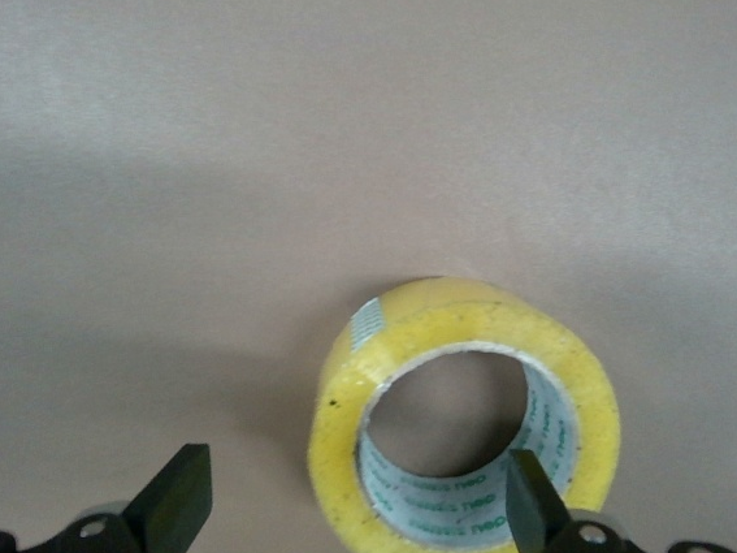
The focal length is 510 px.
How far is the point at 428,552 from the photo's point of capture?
178 millimetres

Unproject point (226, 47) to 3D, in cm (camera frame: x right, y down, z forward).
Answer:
(-5.3, -8.6, 19.3)

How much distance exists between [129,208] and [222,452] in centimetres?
10.7

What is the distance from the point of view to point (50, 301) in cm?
20.6

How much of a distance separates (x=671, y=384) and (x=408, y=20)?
189mm

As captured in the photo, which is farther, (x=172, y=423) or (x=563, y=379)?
(x=172, y=423)

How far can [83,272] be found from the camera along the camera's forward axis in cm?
20.4

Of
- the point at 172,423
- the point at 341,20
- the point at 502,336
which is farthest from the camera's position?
the point at 172,423

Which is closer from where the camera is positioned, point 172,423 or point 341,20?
point 341,20

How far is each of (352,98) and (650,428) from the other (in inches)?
7.55

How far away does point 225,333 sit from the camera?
0.209 m

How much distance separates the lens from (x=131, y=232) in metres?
0.202

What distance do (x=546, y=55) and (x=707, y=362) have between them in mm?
149

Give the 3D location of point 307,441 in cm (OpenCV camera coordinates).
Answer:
(-2.6, 7.1, 21.6)

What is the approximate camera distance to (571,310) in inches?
8.24

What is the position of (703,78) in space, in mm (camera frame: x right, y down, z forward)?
(135, -80, 196)

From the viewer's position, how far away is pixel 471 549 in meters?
0.179

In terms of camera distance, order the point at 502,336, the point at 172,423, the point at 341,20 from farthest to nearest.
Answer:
the point at 172,423
the point at 341,20
the point at 502,336

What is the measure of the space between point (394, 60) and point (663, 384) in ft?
0.587

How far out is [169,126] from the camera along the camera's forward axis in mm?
197

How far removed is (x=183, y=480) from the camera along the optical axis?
13.4cm

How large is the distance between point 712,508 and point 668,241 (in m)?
0.129

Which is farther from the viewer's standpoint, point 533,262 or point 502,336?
point 533,262
